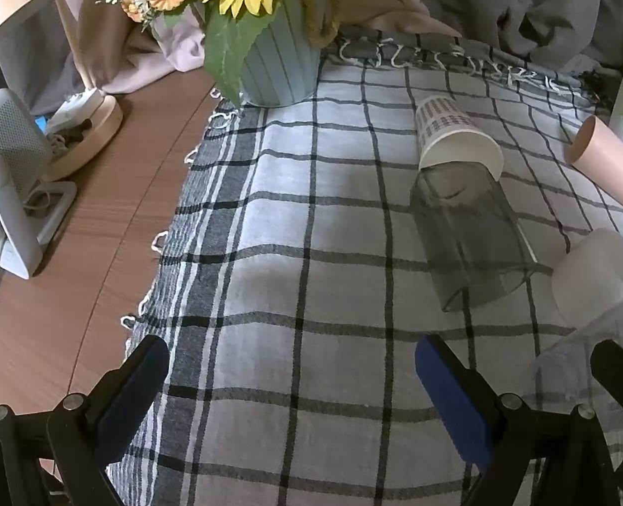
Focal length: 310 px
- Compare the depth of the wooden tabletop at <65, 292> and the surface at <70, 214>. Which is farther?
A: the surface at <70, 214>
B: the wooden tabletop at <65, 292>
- A
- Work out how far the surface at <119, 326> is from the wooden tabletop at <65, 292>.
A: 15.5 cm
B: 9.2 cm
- B
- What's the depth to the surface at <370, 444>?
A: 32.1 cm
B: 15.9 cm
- B
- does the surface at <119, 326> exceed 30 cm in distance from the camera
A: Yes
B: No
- B
